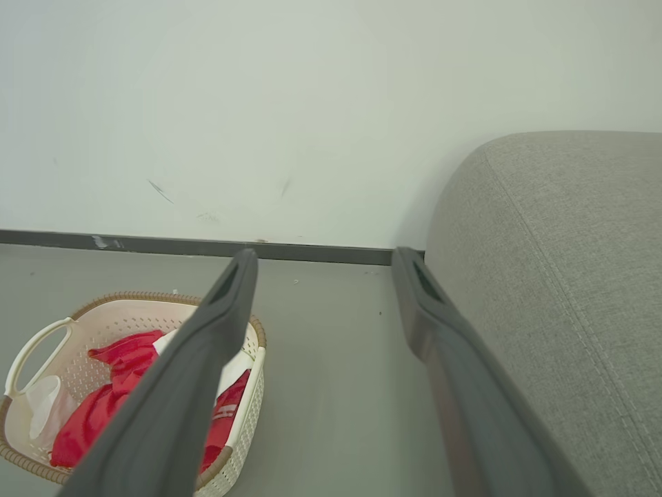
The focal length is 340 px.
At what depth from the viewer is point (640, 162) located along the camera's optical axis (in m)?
0.326

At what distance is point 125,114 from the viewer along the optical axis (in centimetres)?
53.0

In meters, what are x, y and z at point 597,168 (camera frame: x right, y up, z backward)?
(0.247, 0.075, -0.326)

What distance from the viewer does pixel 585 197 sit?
300mm

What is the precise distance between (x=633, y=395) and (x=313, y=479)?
382 mm

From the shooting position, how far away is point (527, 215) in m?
0.314

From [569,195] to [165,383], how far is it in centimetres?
35.0

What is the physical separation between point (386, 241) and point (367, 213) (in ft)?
0.258

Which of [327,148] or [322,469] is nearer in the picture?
[322,469]

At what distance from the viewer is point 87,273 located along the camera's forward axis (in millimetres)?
703

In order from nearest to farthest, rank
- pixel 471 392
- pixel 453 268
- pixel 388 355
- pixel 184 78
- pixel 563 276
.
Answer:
pixel 471 392, pixel 563 276, pixel 453 268, pixel 184 78, pixel 388 355

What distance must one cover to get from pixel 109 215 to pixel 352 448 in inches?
25.32

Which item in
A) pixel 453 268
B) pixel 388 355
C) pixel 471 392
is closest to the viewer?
pixel 471 392

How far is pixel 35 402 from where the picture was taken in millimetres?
376

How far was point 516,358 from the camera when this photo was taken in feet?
0.893

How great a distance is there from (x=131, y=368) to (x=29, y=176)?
48.2 cm

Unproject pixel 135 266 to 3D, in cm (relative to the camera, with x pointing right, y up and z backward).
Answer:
(-42.8, -4.0, -71.8)

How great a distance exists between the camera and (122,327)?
49.5 centimetres

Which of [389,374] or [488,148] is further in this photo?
[389,374]

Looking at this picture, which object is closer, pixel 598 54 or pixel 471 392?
pixel 471 392

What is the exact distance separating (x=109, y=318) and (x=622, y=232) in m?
0.594

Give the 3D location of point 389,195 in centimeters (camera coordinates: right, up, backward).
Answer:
(10.3, 9.2, -60.2)

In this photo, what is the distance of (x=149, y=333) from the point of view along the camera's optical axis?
1.653 feet
